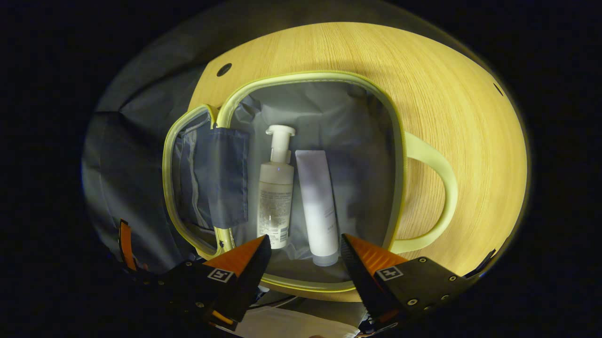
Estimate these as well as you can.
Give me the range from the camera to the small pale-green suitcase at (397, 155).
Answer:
4.4 inches
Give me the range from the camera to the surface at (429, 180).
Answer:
5.9 inches
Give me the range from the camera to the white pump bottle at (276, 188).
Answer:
7.1 inches
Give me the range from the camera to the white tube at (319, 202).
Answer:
6.9 inches
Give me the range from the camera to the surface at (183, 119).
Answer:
8.3 inches
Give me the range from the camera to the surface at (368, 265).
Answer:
3.1 inches
